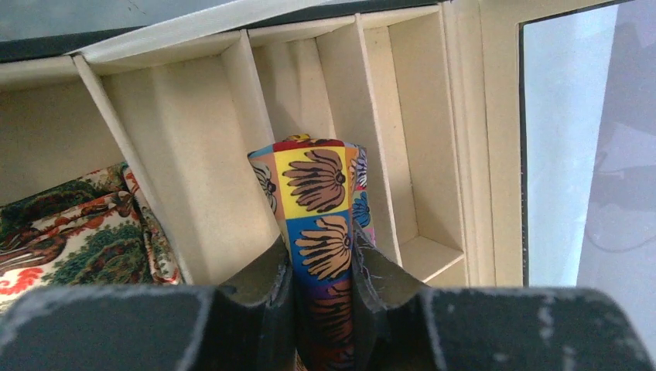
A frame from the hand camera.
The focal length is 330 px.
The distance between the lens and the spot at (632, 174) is 437 mm.
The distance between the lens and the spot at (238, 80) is 161 mm.
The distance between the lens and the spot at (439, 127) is 220 mm.
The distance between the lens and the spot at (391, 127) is 242 mm.
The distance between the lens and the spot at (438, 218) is 248 mm.
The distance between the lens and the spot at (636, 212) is 451 mm.
